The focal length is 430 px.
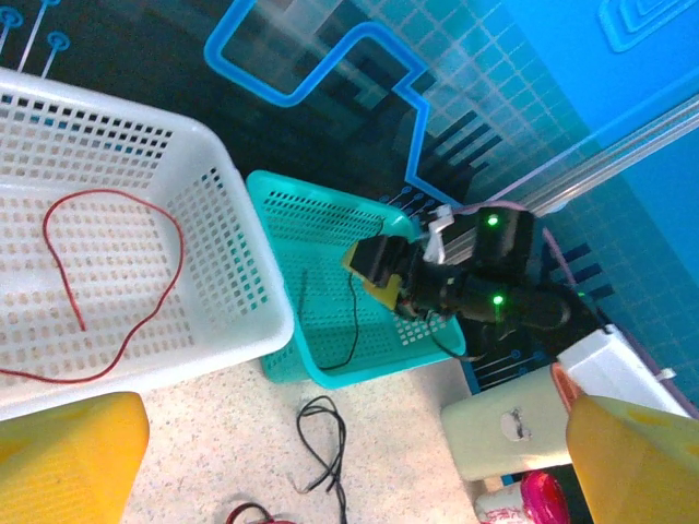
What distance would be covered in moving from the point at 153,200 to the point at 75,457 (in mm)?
459

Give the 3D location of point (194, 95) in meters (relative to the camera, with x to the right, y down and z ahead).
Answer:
(-0.178, -0.191, 0.488)

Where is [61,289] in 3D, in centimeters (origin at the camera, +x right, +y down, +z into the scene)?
(-25.3, 2.5, 37.0)

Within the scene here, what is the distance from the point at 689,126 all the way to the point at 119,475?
0.91 metres

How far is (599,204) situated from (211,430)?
2.482ft

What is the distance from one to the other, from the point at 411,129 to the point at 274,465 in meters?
0.48

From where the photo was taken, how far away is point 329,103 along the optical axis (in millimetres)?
546

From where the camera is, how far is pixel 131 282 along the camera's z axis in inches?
16.54

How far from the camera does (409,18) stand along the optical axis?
0.47 meters

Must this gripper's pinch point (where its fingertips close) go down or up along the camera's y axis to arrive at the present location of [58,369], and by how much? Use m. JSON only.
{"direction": "down", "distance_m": 0.053}

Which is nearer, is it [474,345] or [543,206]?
[543,206]

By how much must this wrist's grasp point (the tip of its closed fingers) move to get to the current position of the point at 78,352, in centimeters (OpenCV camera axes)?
(-23.0, 4.2, 26.3)

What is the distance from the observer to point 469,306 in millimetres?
458

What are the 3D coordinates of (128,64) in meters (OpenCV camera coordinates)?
(-0.230, -0.204, 0.438)

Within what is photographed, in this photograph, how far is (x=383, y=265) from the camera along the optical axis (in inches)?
18.98

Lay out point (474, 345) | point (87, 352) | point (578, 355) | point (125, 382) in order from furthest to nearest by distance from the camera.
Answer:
point (474, 345)
point (578, 355)
point (87, 352)
point (125, 382)

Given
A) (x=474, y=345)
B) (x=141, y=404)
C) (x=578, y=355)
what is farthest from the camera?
(x=474, y=345)

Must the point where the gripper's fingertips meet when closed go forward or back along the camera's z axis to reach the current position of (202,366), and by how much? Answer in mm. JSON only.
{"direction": "forward", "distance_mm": 227}

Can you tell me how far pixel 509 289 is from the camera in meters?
0.43

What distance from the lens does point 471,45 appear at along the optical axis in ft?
1.71

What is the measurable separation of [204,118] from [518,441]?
615mm

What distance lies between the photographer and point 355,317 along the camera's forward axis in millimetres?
661

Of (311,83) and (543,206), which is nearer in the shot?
(311,83)

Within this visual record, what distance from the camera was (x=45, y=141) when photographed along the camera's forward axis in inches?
14.62

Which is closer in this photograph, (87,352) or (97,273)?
(87,352)

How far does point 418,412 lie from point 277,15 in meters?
0.57

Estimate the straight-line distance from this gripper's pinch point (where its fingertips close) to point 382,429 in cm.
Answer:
53.8
